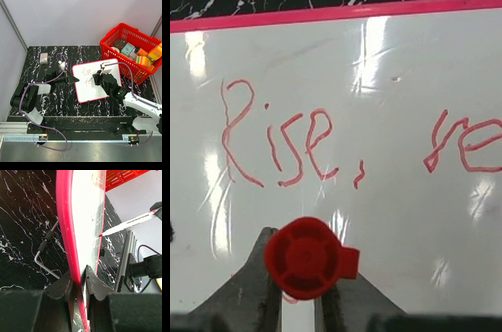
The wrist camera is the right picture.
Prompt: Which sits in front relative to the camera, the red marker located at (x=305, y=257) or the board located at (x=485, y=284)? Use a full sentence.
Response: Between the red marker located at (x=305, y=257) and the board located at (x=485, y=284), the one more in the foreground is the red marker.

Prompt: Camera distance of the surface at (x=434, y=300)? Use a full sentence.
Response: Relative to the camera, the surface at (x=434, y=300) sits at a depth of 228 mm.

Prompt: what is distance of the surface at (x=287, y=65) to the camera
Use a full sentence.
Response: Along the camera's viewing axis, the surface at (x=287, y=65) is 224 mm out.

